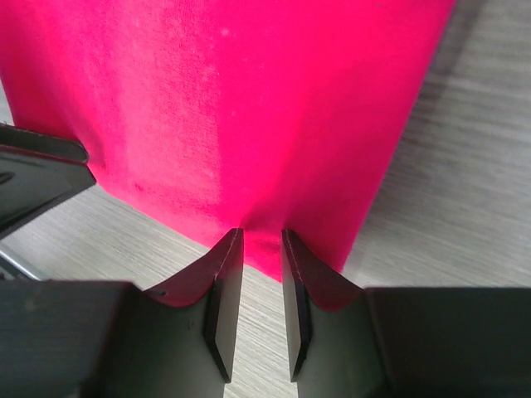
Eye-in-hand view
Input: Left or right of the gripper: the pink cloth at [221, 115]?
Output: Left.
Input: How far in the gripper's pointing direction does the pink cloth at [221, 115] lie beyond the fingertips?
Output: Approx. 30mm.
